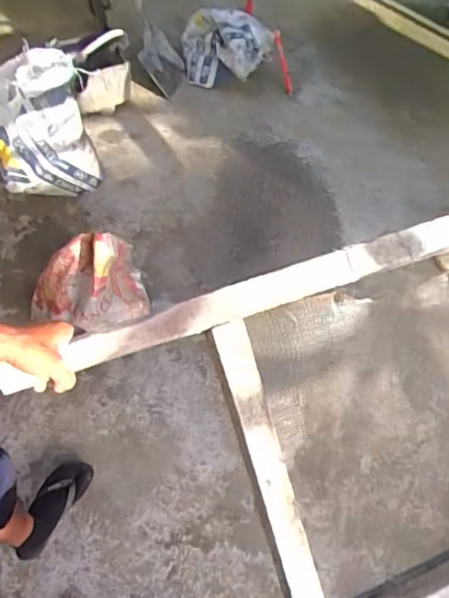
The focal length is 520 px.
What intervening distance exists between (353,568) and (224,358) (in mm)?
976

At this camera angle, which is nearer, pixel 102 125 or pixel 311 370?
pixel 311 370

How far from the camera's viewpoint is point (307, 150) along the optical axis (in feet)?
6.99

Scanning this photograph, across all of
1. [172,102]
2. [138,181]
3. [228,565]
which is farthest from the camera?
[172,102]

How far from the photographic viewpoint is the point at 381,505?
1.41 metres

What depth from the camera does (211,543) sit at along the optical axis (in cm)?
131.9

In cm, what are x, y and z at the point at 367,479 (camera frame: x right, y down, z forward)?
(40.7, 51.6, 145.3)

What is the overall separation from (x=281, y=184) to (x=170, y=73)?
757 mm

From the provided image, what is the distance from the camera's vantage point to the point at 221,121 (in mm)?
2145

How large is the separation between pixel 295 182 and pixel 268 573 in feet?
4.53

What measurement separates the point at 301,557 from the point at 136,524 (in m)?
0.77

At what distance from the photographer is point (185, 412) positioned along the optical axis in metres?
1.51

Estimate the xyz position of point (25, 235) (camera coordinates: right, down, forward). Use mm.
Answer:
(-688, -219, 1800)

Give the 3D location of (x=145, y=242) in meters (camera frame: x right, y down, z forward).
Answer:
(-0.278, -0.200, 1.841)

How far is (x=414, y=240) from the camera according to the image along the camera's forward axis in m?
0.72

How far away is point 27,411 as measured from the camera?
1474 millimetres

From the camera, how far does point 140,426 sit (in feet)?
4.87

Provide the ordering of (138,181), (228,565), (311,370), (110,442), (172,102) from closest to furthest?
(311,370)
(228,565)
(110,442)
(138,181)
(172,102)

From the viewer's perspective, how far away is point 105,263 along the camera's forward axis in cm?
132.1

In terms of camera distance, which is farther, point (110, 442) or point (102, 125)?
point (102, 125)

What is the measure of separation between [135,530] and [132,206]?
110.9 centimetres

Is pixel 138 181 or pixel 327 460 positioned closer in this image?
pixel 327 460

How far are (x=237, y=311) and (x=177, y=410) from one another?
92.4 centimetres
